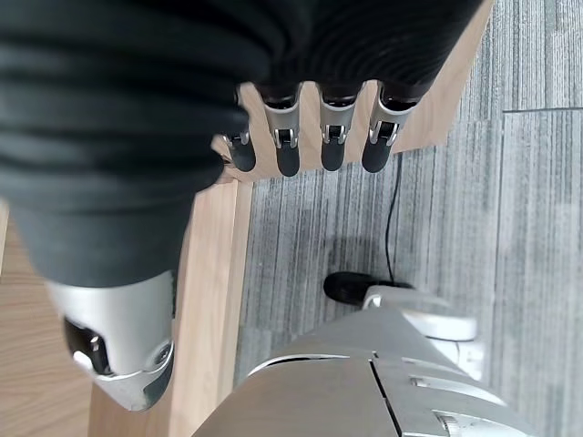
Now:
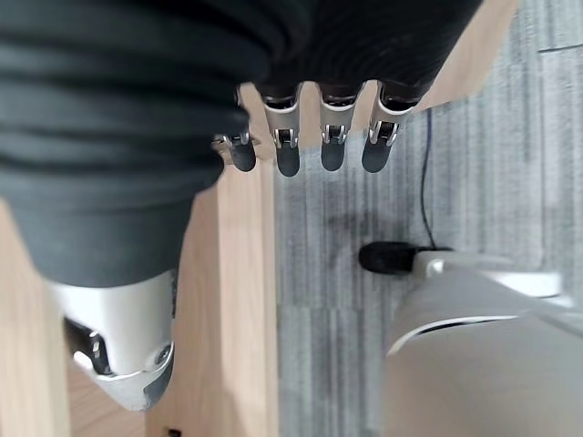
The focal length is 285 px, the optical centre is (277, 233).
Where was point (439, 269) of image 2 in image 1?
[378, 304]
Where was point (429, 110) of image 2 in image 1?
[400, 154]
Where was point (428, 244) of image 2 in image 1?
[389, 279]
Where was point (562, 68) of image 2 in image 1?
[523, 129]
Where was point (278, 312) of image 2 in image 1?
[240, 333]
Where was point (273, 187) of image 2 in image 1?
[250, 209]
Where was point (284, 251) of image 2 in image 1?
[253, 272]
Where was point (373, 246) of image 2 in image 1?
[338, 275]
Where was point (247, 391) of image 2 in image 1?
[197, 413]
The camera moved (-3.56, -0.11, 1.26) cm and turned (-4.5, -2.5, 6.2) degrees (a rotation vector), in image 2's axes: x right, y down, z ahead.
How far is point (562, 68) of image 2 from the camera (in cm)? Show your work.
Same point in image 1: (523, 129)
Lens distortion: too large to triangulate
Estimated depth ≈ 47.1 cm
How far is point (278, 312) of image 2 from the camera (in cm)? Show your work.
Same point in image 1: (240, 333)
Lens distortion: small
Without the rotation = (240, 333) rotated by (4.5, 2.5, -6.2) degrees = (263, 311)
Shift in x = 263 - 278 = -15 px
Pixels from centre = 263 - 277 = -14 px
Depth = (focal length · move right - pixels from centre · move ahead) / shift = (285 · (-3.56) - (-14) · 1.26) / (-15) = (-1014.6 - (-17.64)) / (-15) = -996.96 / (-15) = 66.5 cm
